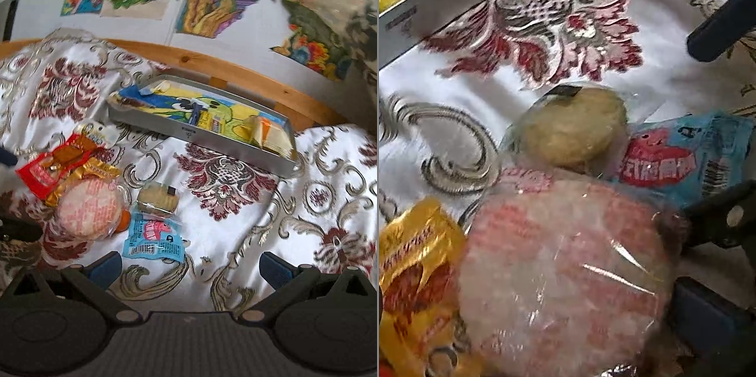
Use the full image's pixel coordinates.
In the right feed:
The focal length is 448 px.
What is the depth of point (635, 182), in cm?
19.4
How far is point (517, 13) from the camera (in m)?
0.29
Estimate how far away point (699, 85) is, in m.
0.23
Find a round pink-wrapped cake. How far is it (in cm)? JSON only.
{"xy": [568, 275], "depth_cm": 14.1}
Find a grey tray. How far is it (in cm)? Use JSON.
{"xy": [400, 25], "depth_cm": 26.9}
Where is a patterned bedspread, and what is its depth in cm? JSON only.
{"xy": [580, 25], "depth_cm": 28.0}
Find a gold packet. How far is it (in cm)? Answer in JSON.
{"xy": [413, 288], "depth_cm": 18.3}
